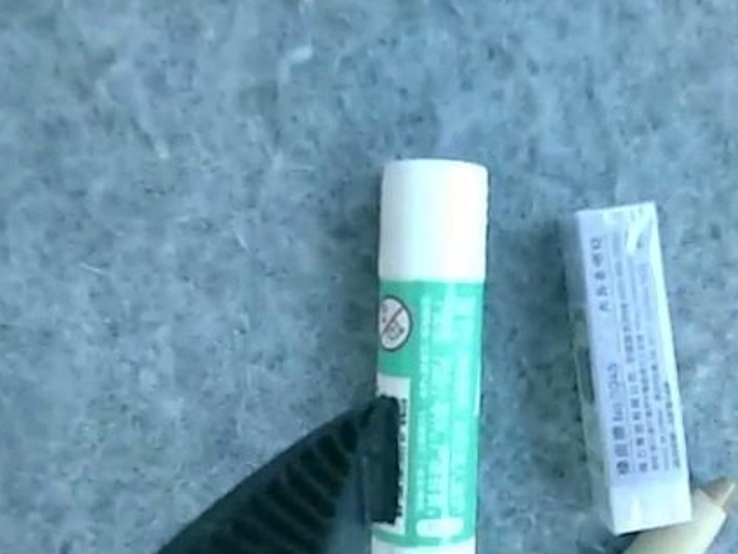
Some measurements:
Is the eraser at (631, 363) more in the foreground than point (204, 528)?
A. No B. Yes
A

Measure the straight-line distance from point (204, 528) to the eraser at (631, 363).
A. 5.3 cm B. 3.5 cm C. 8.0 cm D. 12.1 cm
C

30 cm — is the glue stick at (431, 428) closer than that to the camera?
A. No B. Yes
B

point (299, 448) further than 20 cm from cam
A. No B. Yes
A

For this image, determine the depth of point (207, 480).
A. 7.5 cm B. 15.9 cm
B

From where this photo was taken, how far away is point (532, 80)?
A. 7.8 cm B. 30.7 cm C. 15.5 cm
C

